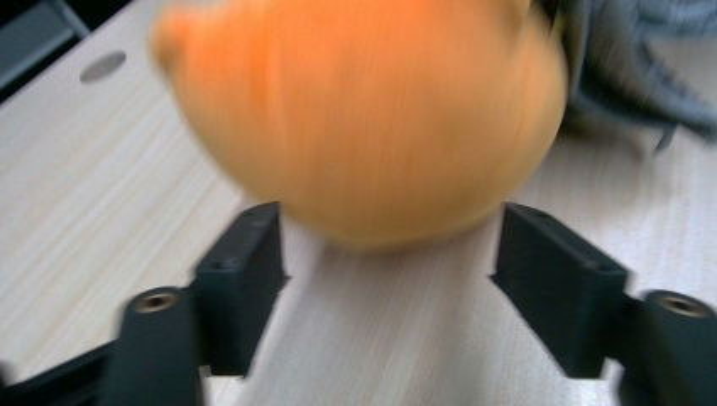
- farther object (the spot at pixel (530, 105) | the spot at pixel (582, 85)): the spot at pixel (582, 85)
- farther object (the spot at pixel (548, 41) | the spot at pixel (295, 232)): the spot at pixel (295, 232)
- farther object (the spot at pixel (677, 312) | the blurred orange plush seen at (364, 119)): the blurred orange plush seen at (364, 119)
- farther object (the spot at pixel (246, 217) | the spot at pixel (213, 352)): the spot at pixel (246, 217)
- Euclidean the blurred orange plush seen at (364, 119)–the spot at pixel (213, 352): 7.3 cm
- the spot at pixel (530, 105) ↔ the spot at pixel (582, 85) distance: 6.0 cm
